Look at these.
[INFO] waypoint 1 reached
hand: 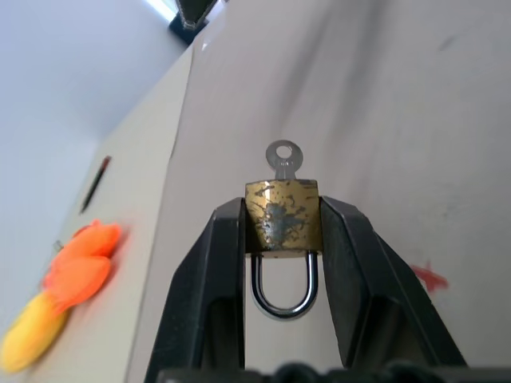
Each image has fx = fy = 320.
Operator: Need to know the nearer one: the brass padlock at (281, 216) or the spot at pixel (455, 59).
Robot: The brass padlock at (281, 216).
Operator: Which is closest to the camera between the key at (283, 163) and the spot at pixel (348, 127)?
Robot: The key at (283, 163).
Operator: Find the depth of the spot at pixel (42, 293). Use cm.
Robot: 35cm.
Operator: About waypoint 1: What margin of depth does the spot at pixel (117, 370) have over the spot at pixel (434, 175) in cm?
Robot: 11cm.
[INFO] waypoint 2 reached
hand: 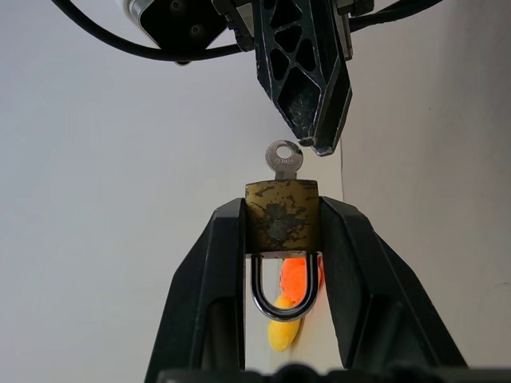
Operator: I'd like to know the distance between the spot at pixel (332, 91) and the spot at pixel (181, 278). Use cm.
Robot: 6cm.
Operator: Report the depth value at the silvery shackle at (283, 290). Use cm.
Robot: 44cm.
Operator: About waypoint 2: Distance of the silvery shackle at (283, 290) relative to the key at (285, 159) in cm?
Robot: 37cm.
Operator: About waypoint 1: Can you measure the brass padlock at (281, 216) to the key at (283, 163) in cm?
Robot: 2cm.
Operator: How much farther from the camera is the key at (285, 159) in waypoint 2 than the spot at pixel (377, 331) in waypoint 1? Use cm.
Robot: 4cm.
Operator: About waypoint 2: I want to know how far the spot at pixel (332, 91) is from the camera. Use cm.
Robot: 9cm.
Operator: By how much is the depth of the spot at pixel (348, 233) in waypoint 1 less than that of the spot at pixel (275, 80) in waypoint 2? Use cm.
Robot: 2cm.
